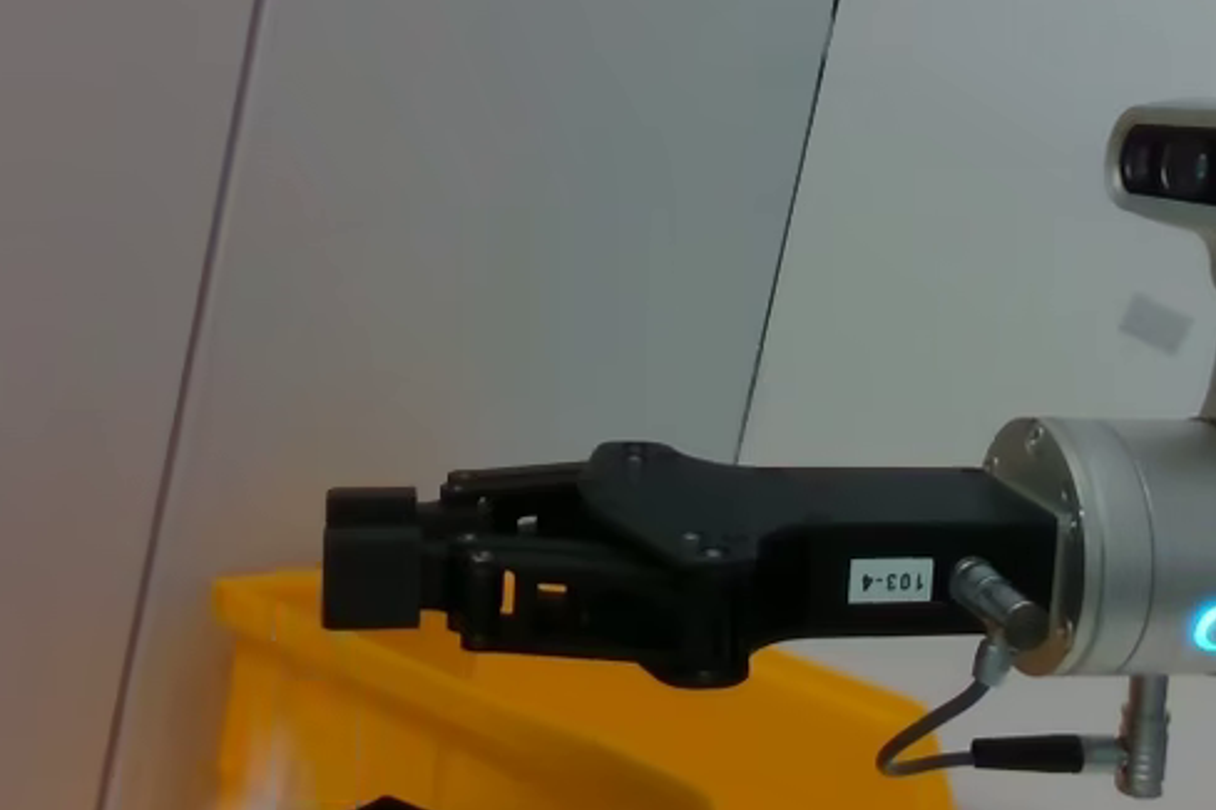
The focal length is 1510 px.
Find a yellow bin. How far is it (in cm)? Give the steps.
Position in the image: (739, 801)
Endpoints: (226, 713), (952, 804)
Size in pixels = sqrt((952 - 226)^2 + (804 - 713)^2) = 732 px
Physical size: about 22.8 cm
Depth = focal length * physical size / size in pixels = 1510 * 22.8 / 732 = 47.0 cm
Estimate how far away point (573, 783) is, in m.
0.401
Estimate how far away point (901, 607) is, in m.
0.313
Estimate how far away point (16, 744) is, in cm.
42.4
